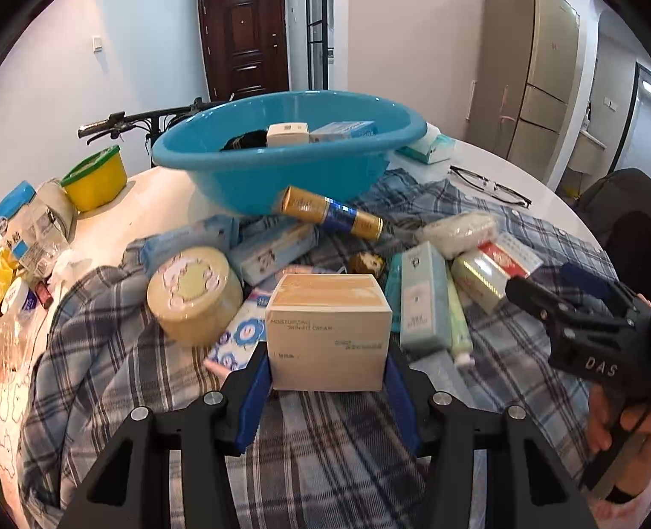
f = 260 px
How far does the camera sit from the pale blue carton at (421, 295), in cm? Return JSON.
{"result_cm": 17.1}
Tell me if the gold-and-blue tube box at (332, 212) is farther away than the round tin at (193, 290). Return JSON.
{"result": true}
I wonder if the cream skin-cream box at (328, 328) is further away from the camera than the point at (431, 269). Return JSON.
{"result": false}
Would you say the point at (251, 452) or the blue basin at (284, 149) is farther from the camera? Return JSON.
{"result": "blue basin at (284, 149)"}
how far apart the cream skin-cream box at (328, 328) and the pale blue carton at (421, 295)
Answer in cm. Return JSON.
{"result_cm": 9.6}
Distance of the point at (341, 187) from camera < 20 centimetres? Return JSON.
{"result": false}
